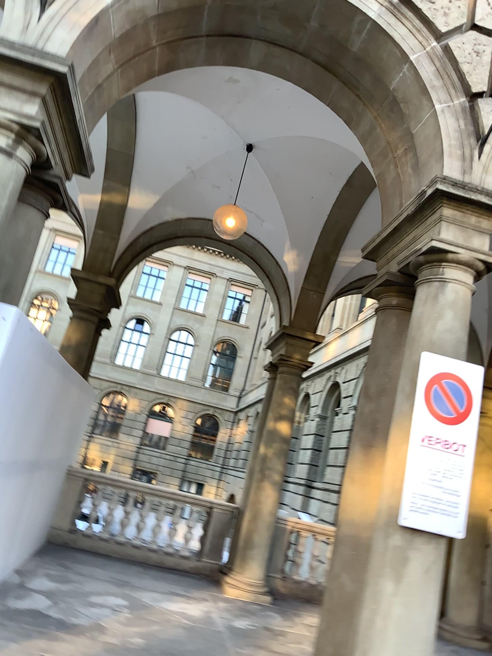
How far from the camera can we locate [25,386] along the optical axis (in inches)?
165

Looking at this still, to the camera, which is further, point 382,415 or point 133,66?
point 133,66

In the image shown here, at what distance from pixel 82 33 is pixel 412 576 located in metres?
3.80

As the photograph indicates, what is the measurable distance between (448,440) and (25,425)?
3.29 m

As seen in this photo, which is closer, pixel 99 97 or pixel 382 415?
pixel 382 415

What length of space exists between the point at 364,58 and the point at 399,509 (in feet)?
10.7

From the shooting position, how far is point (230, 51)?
457cm

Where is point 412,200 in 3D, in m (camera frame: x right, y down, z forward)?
(1.18, -0.85, 3.84)

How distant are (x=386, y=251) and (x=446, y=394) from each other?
1261 millimetres

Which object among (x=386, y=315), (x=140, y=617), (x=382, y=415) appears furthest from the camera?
(x=140, y=617)

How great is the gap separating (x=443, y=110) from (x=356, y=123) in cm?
112

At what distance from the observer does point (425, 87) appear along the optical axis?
3799 millimetres

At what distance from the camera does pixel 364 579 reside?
3129 millimetres

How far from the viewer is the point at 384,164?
4.54 meters

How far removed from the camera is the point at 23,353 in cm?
391

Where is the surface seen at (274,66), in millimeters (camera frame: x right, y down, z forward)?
(254, -2225, 4766)

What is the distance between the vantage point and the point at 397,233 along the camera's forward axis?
4086mm

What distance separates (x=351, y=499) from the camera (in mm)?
3820

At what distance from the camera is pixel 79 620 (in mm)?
4328

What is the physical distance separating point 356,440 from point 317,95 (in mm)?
3049

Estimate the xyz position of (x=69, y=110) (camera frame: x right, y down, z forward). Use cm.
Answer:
(-118, -141, 365)

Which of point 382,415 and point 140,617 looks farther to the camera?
point 140,617

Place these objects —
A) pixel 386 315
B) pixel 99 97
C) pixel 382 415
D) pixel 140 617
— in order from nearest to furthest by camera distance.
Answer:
pixel 382 415
pixel 386 315
pixel 99 97
pixel 140 617
